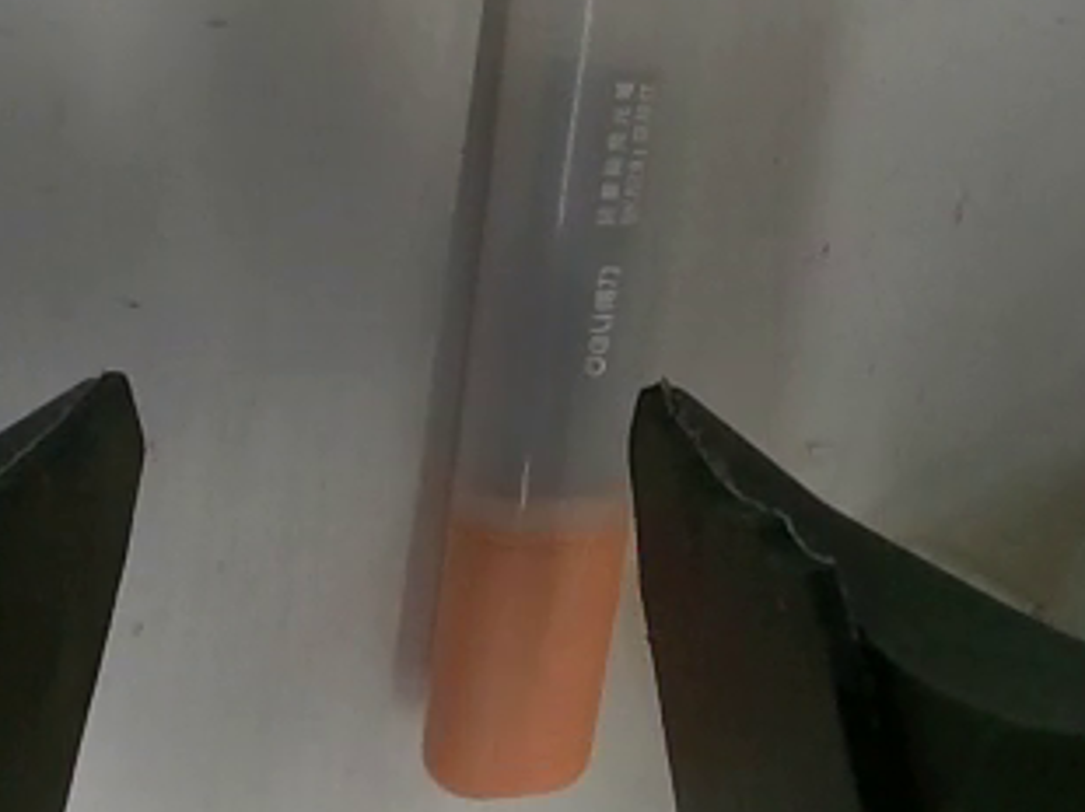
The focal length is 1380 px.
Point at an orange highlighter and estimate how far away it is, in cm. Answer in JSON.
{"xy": [565, 253], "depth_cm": 16.7}
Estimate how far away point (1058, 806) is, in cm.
5.0
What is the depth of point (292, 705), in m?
0.19
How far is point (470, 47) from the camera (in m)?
0.16
